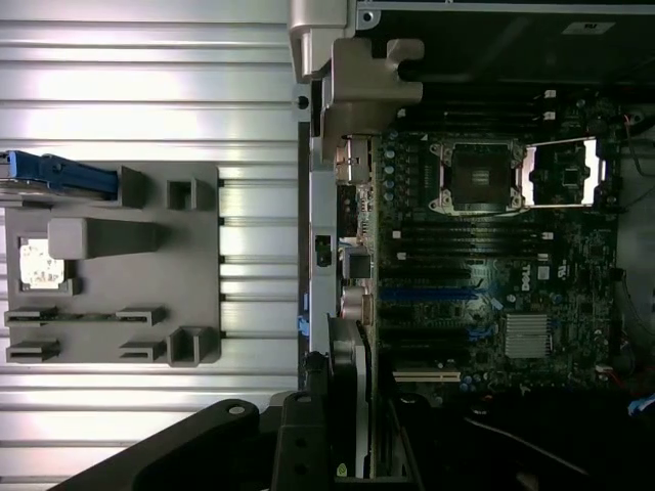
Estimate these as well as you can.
Q: Which of the spot at pixel column 280, row 346 and the gpu @ column 355, row 393 is the camera farther from?
A: the spot at pixel column 280, row 346
Q: The spot at pixel column 142, row 207 — depth, in cm?
A: 41.3cm
Q: Camera distance of the spot at pixel column 199, row 139, in cm?
A: 41.4cm
Q: Measure the spot at pixel column 610, row 176 to the gpu @ column 355, row 393, straight line. Give it in cm.
A: 40.6cm
Q: I want to know how far the spot at pixel column 390, row 254 is from the spot at pixel column 142, row 207. Give it in cm.
A: 25.7cm
